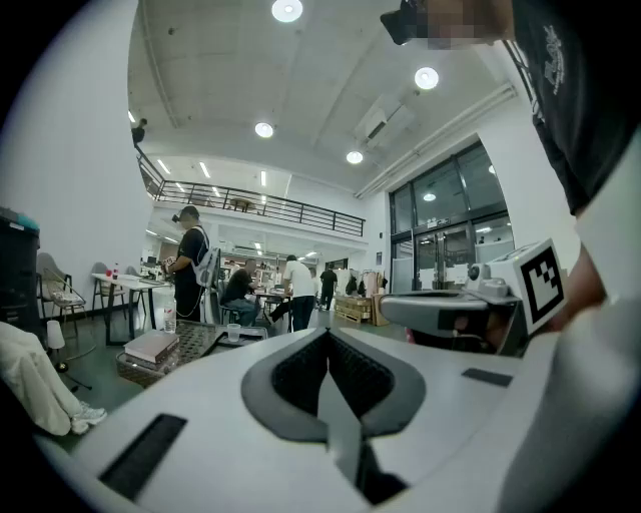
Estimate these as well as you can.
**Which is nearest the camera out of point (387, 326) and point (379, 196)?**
point (387, 326)

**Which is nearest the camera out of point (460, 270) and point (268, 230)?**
point (460, 270)

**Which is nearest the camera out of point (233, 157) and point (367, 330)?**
point (367, 330)

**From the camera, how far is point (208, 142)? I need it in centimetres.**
370

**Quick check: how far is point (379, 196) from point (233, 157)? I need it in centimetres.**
541

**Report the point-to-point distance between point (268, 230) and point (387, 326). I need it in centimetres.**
418

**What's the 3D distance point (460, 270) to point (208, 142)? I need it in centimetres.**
821

